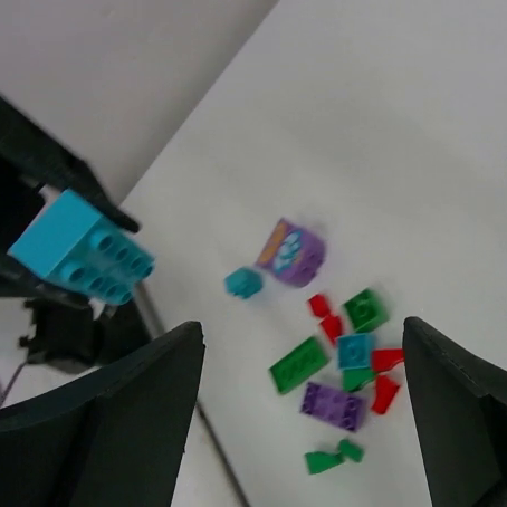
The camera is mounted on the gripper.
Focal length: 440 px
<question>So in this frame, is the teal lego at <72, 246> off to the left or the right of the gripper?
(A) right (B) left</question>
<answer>(B)</answer>
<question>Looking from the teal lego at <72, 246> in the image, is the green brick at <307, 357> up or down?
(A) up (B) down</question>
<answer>(B)</answer>
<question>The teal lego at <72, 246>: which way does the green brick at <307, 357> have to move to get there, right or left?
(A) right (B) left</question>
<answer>(B)</answer>
